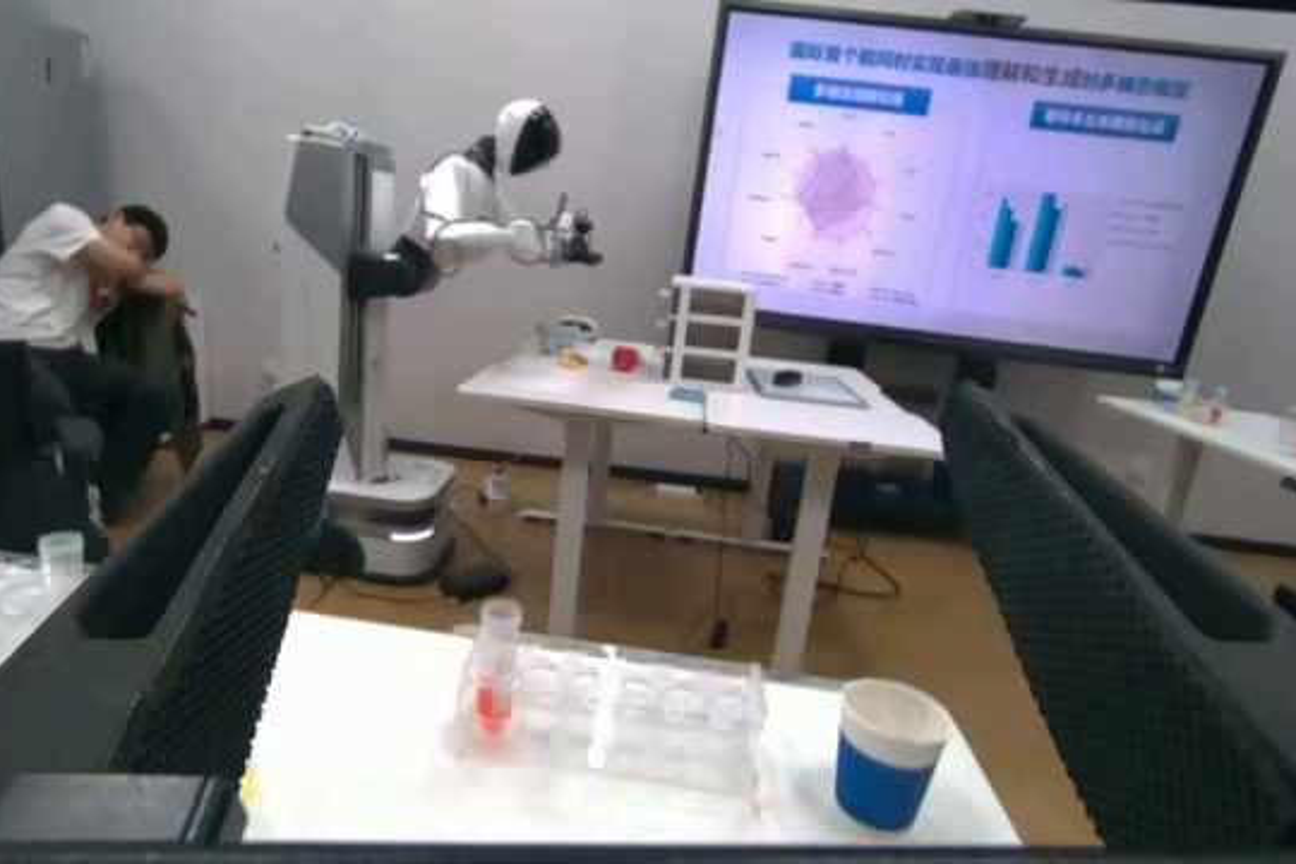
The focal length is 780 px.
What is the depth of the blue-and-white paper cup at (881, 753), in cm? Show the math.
Real span ≈ 6.8 cm
Opposite edges: (837, 750), (938, 759)
Span in the image = √((938 - 837)² + (759 - 750)²) = 101 px
Distance from the camera = focal length · real span / span in the image = 780 · 6.8 / 101 = 52.5 cm
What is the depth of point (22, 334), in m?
2.535
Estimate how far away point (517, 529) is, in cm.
297.8
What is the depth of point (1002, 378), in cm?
341.3
